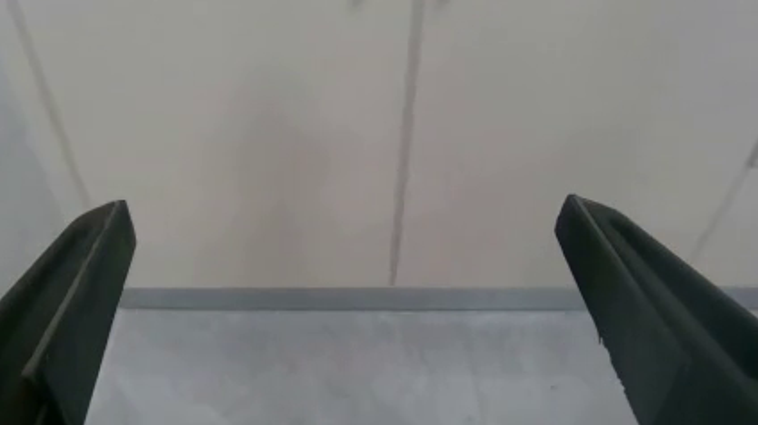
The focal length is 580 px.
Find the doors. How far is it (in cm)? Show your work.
Position in the image: (270, 75)
Opposite edges: (56, 99), (403, 99)
Span in the image = 403 - 56 = 347 px
Actual span ~ 39.7 cm
Depth = focal length * actual span / span in the image = 580 * 39.7 / 347 = 66.4 cm
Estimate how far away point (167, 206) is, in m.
0.772
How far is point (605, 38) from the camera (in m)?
0.599
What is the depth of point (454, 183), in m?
0.730
